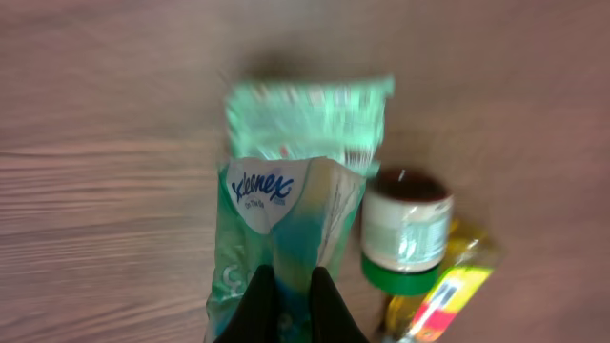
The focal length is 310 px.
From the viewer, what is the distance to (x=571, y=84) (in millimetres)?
259

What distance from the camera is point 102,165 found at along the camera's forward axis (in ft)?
0.809

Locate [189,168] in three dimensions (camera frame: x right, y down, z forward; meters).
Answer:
(-0.093, -0.002, 0.255)

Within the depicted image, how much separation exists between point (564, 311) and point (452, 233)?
223mm

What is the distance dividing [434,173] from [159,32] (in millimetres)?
249

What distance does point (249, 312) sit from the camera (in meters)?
0.066

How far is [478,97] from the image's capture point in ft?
0.839

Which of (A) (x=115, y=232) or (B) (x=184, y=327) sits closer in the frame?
(A) (x=115, y=232)

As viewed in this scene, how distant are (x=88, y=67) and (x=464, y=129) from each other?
0.981 feet

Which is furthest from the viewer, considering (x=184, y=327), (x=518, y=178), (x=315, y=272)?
(x=184, y=327)

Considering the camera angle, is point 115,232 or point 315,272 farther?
point 115,232

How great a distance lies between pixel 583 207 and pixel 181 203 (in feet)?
1.279

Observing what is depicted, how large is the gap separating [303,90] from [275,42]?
4.5cm

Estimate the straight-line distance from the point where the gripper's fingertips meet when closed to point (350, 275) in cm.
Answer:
23.5

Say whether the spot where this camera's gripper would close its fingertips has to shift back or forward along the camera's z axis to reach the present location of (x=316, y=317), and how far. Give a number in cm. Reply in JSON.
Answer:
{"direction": "back", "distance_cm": 2.9}

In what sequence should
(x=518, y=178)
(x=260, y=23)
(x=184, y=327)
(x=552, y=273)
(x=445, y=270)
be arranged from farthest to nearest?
(x=552, y=273) → (x=184, y=327) → (x=518, y=178) → (x=445, y=270) → (x=260, y=23)

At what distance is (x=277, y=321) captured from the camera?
3.24 inches

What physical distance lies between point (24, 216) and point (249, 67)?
22.7cm

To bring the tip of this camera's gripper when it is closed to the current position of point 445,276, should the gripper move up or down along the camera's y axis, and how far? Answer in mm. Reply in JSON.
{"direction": "down", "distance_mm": 58}

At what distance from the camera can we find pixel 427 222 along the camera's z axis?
0.217 m

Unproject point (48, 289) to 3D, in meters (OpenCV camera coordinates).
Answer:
(-0.237, 0.111, 0.285)

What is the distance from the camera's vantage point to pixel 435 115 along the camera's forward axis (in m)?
0.258

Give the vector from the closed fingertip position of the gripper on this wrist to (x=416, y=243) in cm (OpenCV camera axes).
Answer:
(8.3, 1.8, 12.8)

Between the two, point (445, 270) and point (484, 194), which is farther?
point (484, 194)

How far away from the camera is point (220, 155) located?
253 millimetres

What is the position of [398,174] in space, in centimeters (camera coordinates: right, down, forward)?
(8.3, 0.4, 26.6)

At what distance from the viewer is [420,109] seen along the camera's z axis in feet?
0.835
